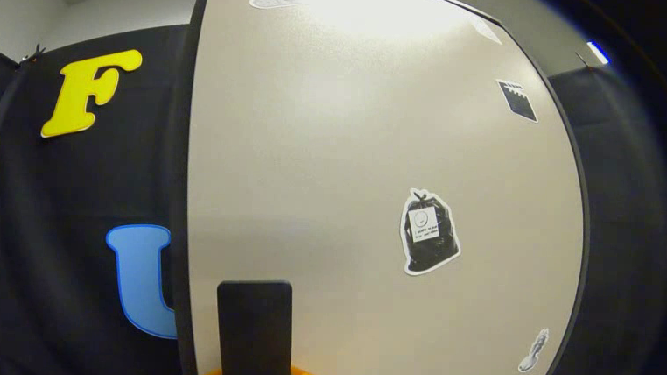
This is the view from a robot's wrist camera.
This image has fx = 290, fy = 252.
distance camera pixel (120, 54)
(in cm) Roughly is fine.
58
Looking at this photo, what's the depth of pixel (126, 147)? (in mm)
556
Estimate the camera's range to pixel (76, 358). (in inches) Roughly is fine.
15
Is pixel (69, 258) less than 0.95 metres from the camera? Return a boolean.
true
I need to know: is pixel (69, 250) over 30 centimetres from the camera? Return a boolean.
true
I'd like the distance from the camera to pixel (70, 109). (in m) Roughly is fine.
0.51
